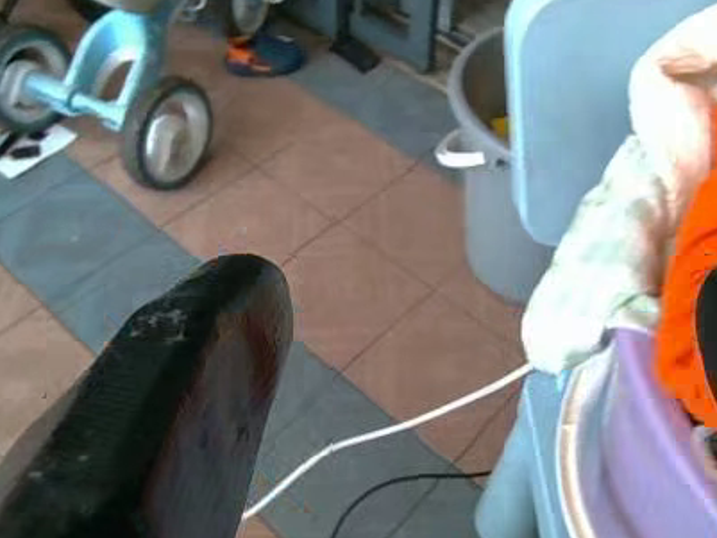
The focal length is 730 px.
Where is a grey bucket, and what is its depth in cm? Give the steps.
Location: (508, 260)
Edges: (460, 55), (516, 300)
Apparent size = √((516 − 460)² + (300 − 55)²) = 251 px
Physical size ≈ 34.0 cm
Distance from the camera = focal length × physical size ÷ apparent size = 730 × 34.0 ÷ 251 = 98.9 cm
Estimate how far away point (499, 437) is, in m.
0.907
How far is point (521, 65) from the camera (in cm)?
39.8
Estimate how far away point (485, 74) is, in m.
0.965
